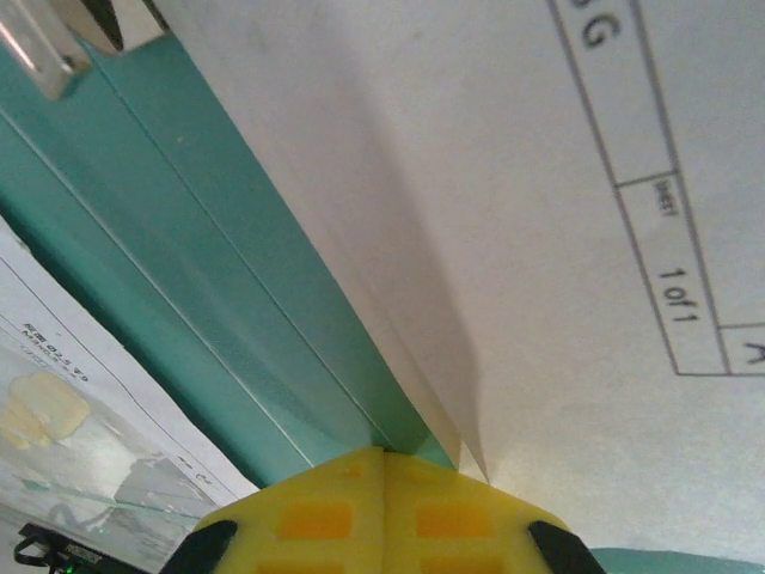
Question: Of the white file at (574, 181) or the teal folder at (203, 263), which one would someone be wrong to call the one on the left in this photo?
A. the teal folder
B. the white file
Answer: B

Question: Numbering the items starting from the image's left edge, which gets number 1, the white file at (574, 181) or the teal folder at (203, 263)?
A. the teal folder
B. the white file
Answer: A

Question: Does reaching the white file at (574, 181) with the camera take a longer move than reaching the teal folder at (203, 263)?
A. no
B. yes
Answer: A

